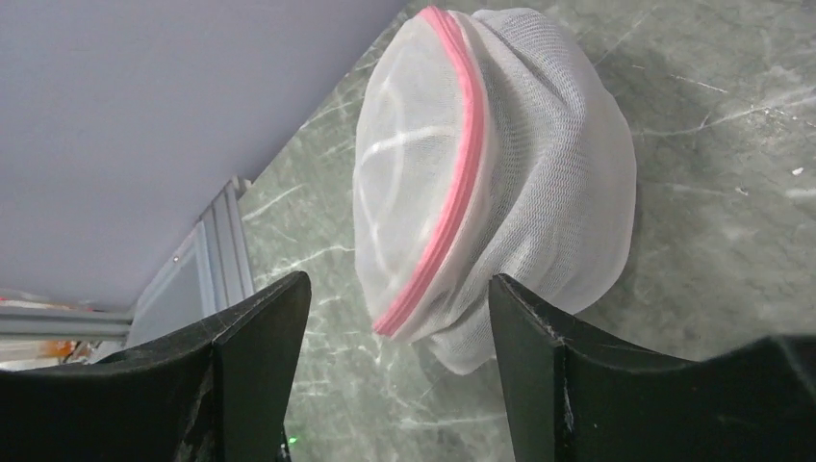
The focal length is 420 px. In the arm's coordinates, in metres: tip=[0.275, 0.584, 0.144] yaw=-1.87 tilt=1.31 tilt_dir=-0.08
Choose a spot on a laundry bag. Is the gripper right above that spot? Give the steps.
Laundry bag: pixel (494, 180)
Going straight down, the gripper lands at: (436, 291)
Gap right in the picture ~ 0.030 m
Gap up in the picture ~ 0.038 m
Picture right, in the arm's axes = (cos(yaw), sin(yaw)) = (cos(-1.87), sin(-1.87)) = (-0.295, -0.956)
Picture up, in the arm's axes = (-sin(yaw), cos(yaw)) = (0.956, -0.295)
Move = gap right * picture right + gap up * picture up = 0.030 * (-0.295, -0.956) + 0.038 * (0.956, -0.295) = (0.027, -0.040) m
Goal = tip + move = (0.275, 0.584) + (0.027, -0.040) = (0.302, 0.544) m
Length of the move = sqrt(0.027**2 + (-0.040)**2) = 0.048 m
Lined up (within 0.02 m)? 0.048 >= 0.02, so no
